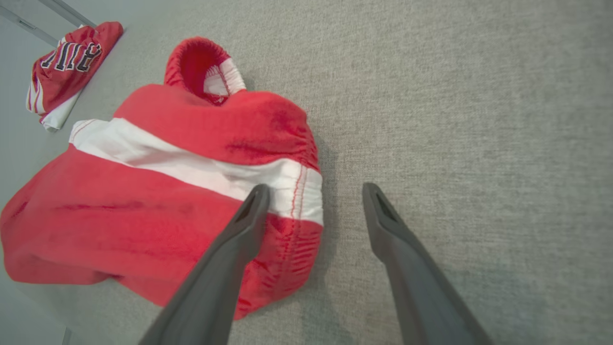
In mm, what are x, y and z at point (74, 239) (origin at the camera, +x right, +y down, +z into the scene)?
(-143, 42, 139)

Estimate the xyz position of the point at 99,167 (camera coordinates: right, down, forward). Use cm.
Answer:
(-12.6, -0.3, 14.0)

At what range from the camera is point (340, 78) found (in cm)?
14.3

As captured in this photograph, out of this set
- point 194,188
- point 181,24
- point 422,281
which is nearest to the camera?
point 422,281

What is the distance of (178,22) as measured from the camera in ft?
0.94

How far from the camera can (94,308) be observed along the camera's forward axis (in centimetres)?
20.0

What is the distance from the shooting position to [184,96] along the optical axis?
0.412 feet

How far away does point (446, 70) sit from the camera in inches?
4.63

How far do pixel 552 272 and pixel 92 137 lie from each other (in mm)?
241

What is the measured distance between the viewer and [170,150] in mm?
114

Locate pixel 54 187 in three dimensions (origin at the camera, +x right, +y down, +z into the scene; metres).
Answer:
(-0.164, 0.010, 0.146)

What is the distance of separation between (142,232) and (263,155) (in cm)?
8.4

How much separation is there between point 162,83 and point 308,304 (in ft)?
0.82

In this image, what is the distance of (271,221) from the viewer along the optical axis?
10.4 centimetres

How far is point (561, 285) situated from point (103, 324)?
0.30 metres

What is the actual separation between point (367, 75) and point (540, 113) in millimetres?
82

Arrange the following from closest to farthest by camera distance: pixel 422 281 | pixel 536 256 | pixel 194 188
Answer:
pixel 422 281, pixel 536 256, pixel 194 188

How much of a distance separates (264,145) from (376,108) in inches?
2.56

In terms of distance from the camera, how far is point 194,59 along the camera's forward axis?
0.14 metres

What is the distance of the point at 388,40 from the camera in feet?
0.45

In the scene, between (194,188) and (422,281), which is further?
(194,188)

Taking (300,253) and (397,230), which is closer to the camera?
(397,230)

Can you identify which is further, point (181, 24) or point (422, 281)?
point (181, 24)
